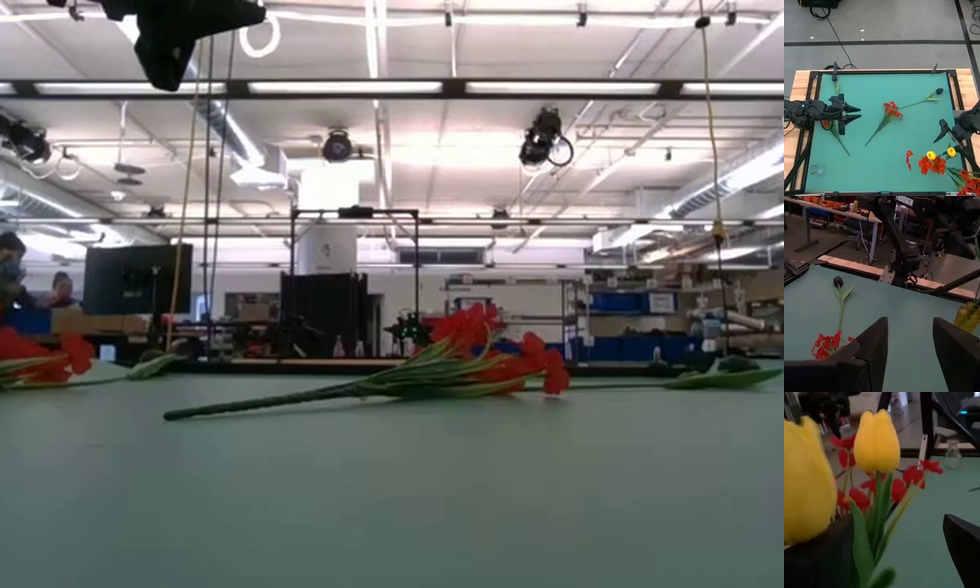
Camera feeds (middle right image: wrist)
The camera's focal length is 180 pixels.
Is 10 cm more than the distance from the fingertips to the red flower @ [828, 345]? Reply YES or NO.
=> NO
